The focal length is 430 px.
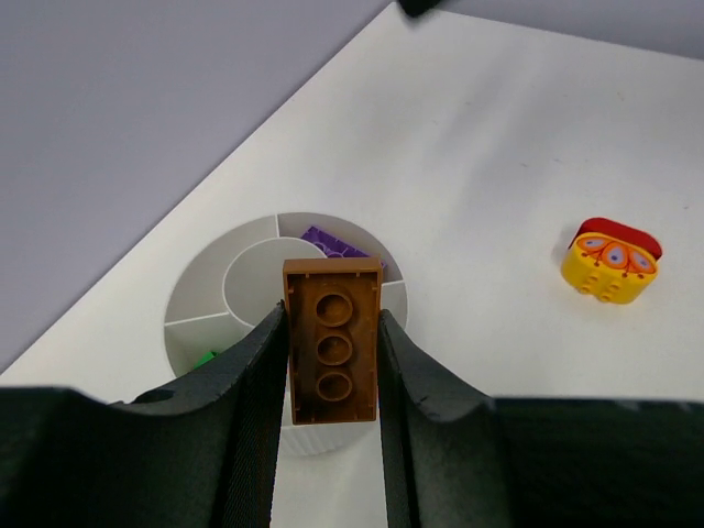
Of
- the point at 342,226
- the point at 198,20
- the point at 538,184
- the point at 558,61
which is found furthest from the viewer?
the point at 558,61

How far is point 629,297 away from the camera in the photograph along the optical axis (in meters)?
0.341

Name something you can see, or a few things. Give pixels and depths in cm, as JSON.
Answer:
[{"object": "orange-brown lego", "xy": [331, 342], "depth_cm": 14.9}]

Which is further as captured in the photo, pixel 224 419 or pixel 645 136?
pixel 645 136

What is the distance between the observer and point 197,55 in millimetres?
404

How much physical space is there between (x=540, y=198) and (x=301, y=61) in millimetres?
342

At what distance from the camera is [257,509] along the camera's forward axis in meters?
0.100

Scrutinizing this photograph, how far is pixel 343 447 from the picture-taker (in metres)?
0.298

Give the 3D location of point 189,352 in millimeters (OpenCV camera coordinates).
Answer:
(-100, 53, 266)

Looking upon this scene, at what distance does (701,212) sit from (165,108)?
511 millimetres

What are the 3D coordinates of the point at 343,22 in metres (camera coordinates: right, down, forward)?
(-0.010, -0.344, 0.602)

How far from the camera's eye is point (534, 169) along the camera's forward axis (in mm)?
448

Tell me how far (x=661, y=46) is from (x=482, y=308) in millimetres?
527

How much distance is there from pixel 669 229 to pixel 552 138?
0.153m

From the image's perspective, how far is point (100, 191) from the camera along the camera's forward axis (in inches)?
14.44

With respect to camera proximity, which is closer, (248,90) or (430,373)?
(430,373)

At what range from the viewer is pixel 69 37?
0.995ft

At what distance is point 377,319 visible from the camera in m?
0.139
